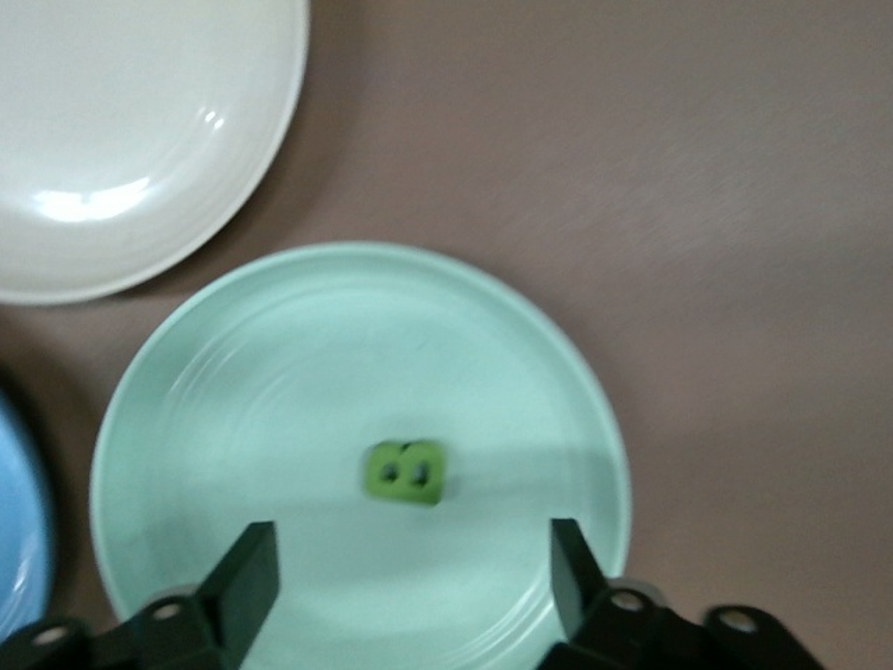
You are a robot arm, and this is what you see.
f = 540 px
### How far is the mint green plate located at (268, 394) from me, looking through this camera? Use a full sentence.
Looking through the camera, the mint green plate located at (268, 394) is about 22.0 cm away.

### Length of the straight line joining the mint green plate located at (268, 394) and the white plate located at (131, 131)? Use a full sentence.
The distance separating the mint green plate located at (268, 394) and the white plate located at (131, 131) is roughly 11.8 cm.

